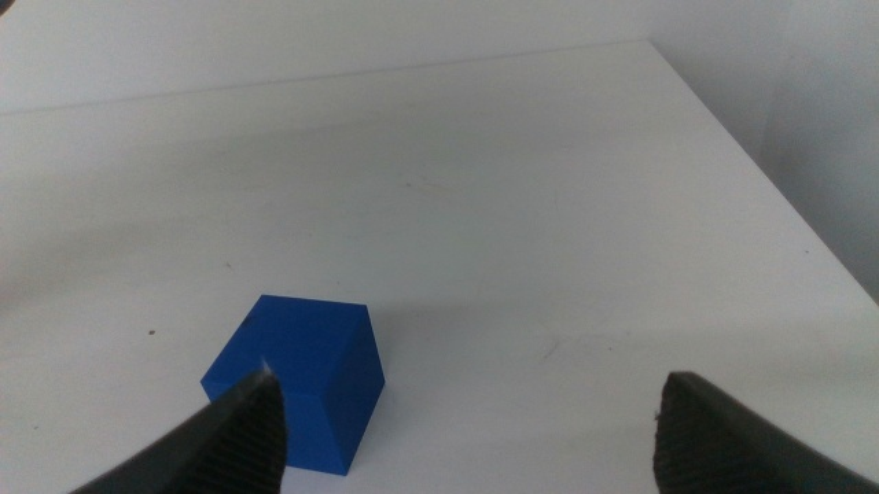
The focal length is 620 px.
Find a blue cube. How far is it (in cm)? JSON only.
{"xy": [297, 378], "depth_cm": 22.7}
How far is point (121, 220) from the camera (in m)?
0.43
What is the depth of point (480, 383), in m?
0.28
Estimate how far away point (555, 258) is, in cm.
34.4
